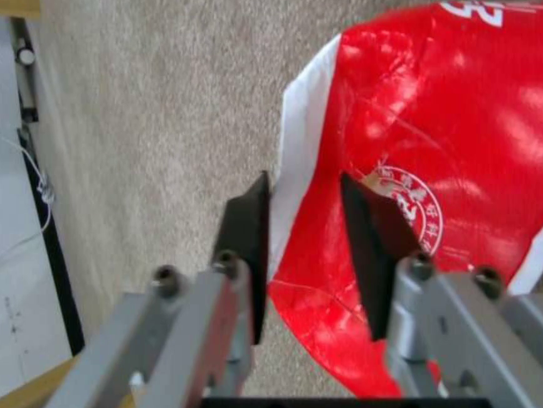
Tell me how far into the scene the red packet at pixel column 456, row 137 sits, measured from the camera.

about 0.119m

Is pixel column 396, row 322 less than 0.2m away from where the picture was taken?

yes

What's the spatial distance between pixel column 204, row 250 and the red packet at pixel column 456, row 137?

about 0.266m

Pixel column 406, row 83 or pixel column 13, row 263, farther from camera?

pixel column 13, row 263

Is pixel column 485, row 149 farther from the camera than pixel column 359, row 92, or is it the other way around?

pixel column 359, row 92

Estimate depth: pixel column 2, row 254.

about 1.232m

